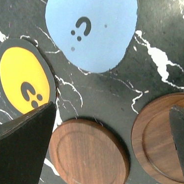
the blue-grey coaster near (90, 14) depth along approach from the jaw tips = 6.3 cm
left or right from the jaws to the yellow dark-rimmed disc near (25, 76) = left
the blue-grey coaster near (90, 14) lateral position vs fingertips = 1.8 cm left
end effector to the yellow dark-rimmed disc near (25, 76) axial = 5.5 cm
